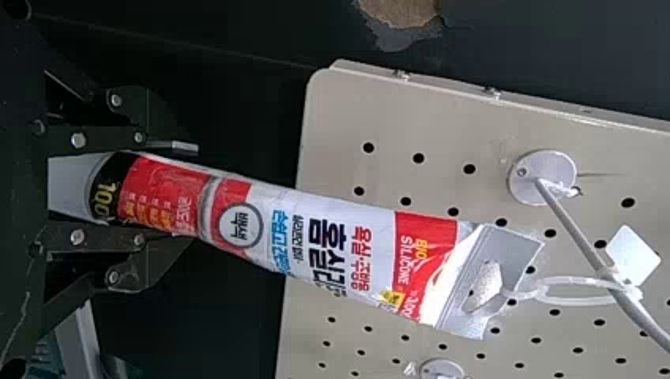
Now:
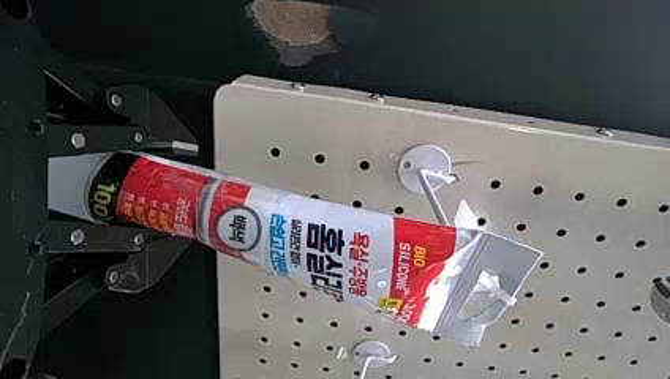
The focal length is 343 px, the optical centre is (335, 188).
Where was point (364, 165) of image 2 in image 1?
[469, 168]
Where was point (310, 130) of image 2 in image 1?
[412, 125]
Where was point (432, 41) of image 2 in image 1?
[560, 28]
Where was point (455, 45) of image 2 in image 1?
[590, 32]
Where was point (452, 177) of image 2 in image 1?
[574, 190]
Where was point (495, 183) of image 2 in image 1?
[627, 202]
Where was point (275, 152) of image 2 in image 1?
[368, 148]
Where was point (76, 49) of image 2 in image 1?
[161, 27]
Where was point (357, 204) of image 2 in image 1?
[454, 211]
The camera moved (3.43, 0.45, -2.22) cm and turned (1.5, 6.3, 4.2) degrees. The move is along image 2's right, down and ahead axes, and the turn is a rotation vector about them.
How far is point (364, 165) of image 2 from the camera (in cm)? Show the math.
Same point in image 1: (469, 168)
Lens distortion: small
With the camera's turn undone = (469, 168) rotated by (-1.5, -6.3, -4.2) degrees = (426, 169)
Shift in x = 426 - 364 = 62 px
Pixels from centre = 426 - 335 = 91 px
Depth = (focal length * move right - pixels from centre * move ahead) / shift = (343 * 3.43 - 91 * (-2.22)) / 62 = (1176.49 - (-202.02)) / 62 = 1378.51 / 62 = 22.2 cm
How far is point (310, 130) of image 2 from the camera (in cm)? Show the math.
Same point in image 1: (412, 125)
Lens distortion: small
With the camera's turn undone = (412, 125) rotated by (-1.5, -6.3, -4.2) degrees = (369, 131)
Shift in x = 369 - 310 = 59 px
Pixels from centre = 369 - 335 = 34 px
Depth = (focal length * move right - pixels from centre * move ahead) / shift = (343 * 3.43 - 34 * (-2.22)) / 59 = (1176.49 - (-75.48)) / 59 = 1251.97 / 59 = 21.2 cm
